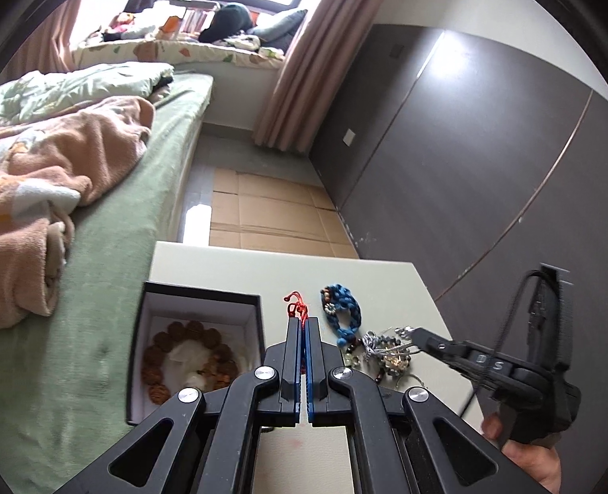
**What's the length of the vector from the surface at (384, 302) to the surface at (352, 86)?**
~1.486 m

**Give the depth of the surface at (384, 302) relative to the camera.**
~0.349 m

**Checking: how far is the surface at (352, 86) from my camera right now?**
~1.309 m

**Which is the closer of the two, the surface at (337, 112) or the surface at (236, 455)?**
the surface at (236, 455)

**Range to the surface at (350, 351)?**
~0.266 m

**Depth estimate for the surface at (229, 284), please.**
~0.272 m

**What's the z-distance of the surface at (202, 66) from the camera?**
~1.127 m

